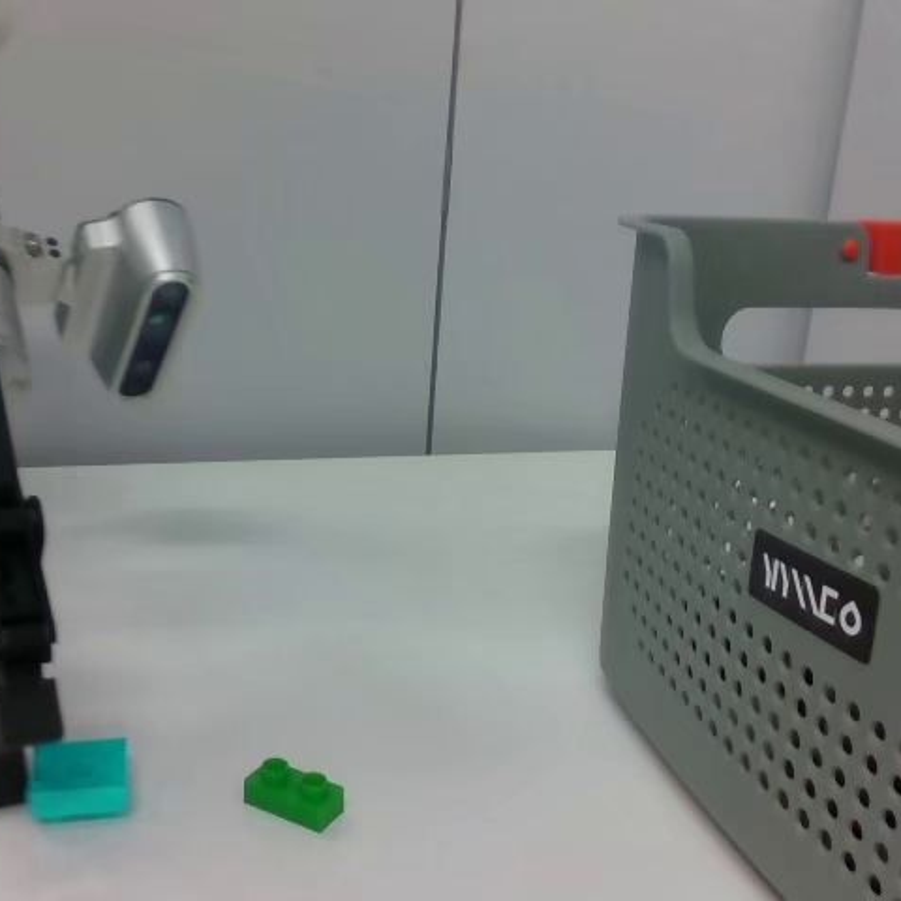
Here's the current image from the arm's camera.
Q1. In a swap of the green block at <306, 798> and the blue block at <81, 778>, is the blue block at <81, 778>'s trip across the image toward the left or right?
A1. right

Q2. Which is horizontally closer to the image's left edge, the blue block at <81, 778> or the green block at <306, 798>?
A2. the blue block

